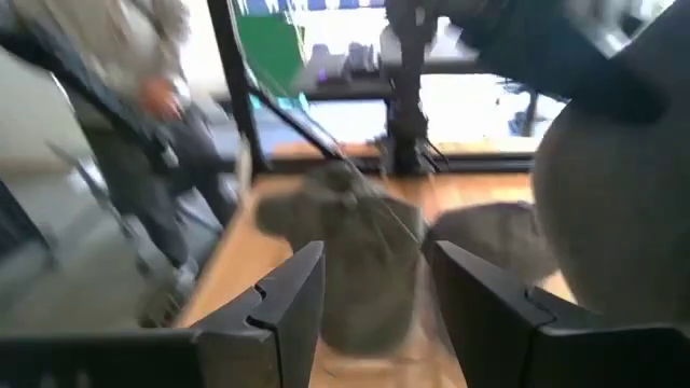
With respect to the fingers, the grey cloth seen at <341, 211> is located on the left.
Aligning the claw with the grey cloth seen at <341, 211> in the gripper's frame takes 22 mm left and 106 mm down.
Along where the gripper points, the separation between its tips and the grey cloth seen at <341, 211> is 276 mm.
